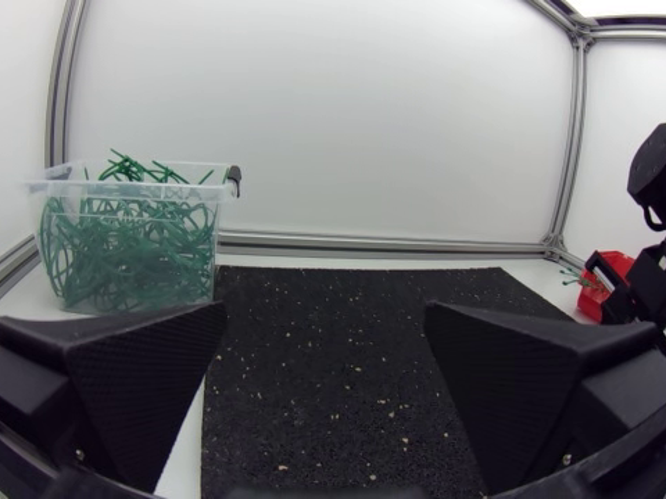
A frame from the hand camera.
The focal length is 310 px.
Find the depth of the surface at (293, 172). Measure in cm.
59.9 cm.

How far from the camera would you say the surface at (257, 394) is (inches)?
10.3 in.

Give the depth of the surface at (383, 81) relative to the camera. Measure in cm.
57.0 cm.

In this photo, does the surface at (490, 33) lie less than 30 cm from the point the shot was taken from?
No.

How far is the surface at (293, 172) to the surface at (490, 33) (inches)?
24.0 in.

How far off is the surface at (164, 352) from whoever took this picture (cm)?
6.7 cm.

